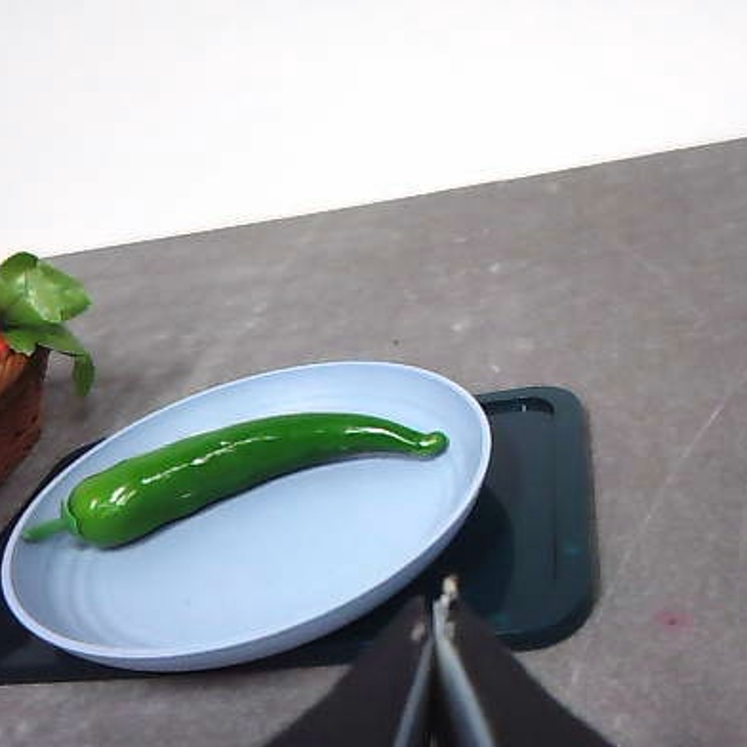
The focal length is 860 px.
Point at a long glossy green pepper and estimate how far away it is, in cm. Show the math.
Location: (239, 464)
Edges: (26, 528), (395, 422)
Apparent size = √((395 − 26)² + (528 − 422)²) = 384 px
Real size ≈ 15.7 cm
Depth = focal length × real size ÷ apparent size = 860 × 15.7 ÷ 384 = 35.2 cm
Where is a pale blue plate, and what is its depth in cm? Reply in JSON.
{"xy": [286, 553], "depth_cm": 34.3}
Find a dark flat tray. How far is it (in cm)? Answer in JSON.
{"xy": [544, 513], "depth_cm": 33.6}
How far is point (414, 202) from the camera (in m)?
0.715
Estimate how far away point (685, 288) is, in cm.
47.8
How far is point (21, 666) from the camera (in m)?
0.323
